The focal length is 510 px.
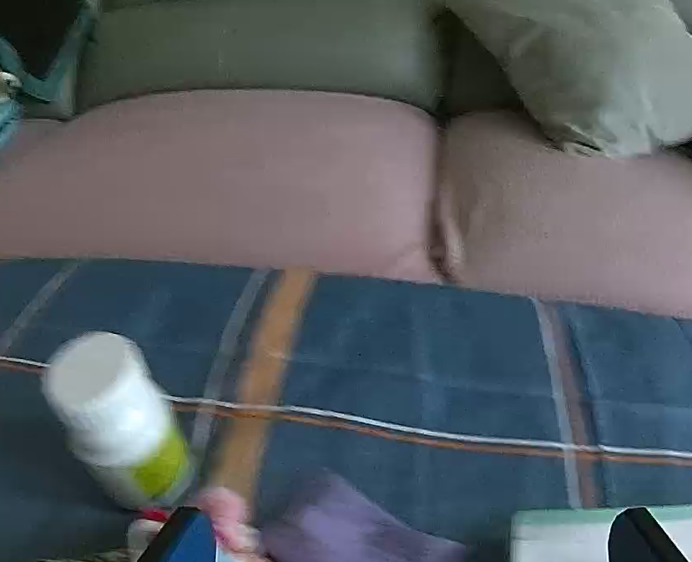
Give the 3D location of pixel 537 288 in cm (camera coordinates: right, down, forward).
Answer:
(17.6, 0.4, 45.3)

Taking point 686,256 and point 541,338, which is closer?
point 541,338

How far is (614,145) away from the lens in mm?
651

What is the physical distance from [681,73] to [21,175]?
101.5 cm

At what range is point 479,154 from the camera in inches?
27.32

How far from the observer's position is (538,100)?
0.712 m

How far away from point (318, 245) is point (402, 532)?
30.8 cm

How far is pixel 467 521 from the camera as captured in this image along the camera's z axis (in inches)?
9.99

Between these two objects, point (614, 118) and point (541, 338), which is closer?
point (541, 338)

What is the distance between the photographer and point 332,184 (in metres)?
0.580

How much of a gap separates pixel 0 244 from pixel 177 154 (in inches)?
10.17

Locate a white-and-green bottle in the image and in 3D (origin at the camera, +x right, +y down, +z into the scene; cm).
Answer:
[118,415], at (-10.9, 5.9, 22.0)

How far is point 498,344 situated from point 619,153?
471mm

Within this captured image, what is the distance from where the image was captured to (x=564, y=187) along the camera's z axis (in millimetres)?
579

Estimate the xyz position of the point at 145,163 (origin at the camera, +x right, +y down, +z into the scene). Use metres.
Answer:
(-0.267, -0.163, 0.637)

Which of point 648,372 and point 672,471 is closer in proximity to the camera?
point 672,471

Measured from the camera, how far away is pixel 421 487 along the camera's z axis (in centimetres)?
27.2

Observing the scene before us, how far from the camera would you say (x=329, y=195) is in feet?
1.838
